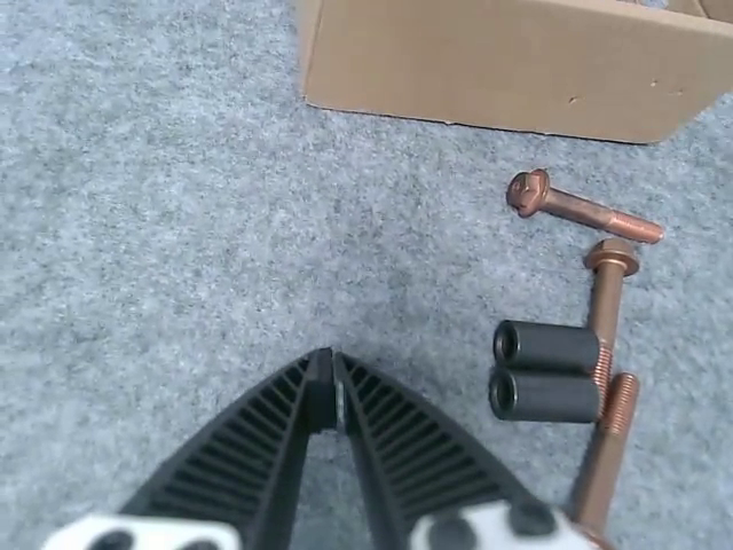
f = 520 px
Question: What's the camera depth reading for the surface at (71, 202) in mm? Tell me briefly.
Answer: Depth: 176 mm.

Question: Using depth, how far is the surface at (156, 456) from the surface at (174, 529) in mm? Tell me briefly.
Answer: Approximately 85 mm.

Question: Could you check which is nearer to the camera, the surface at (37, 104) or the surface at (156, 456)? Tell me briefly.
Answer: the surface at (156, 456)

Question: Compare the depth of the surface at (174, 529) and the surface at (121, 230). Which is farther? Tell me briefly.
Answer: Looks like the surface at (121, 230).

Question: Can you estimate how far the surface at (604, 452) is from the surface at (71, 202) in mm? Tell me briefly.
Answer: Around 202 mm.

